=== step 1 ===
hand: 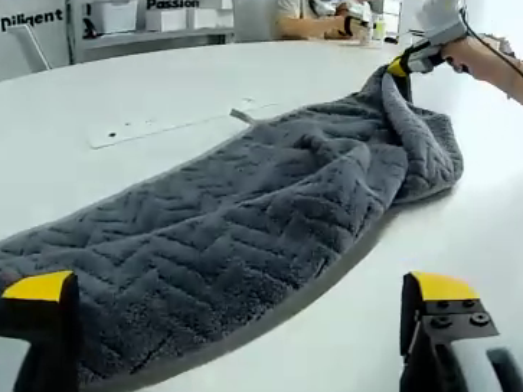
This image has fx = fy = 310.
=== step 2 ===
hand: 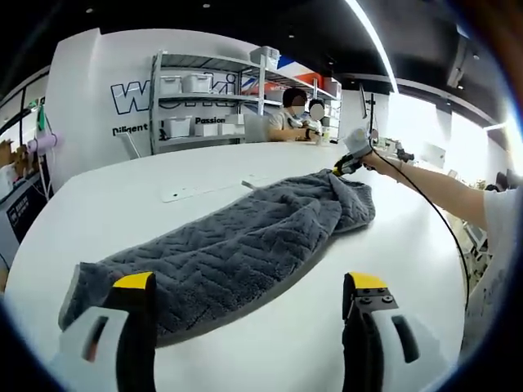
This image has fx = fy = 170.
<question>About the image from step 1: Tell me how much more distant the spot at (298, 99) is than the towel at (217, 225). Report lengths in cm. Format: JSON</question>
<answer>{"result_cm": 32.4}</answer>
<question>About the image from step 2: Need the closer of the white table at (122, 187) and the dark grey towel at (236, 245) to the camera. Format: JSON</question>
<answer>{"result": "dark grey towel"}</answer>
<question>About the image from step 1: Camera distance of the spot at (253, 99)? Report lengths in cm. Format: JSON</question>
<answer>{"result_cm": 49.1}</answer>
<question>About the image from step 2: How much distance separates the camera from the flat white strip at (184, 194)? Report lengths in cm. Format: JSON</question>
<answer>{"result_cm": 36.6}</answer>
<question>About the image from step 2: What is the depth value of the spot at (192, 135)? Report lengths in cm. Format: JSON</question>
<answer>{"result_cm": 218.5}</answer>
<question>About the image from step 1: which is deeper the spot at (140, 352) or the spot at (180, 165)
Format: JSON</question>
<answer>{"result": "spot at (180, 165)"}</answer>
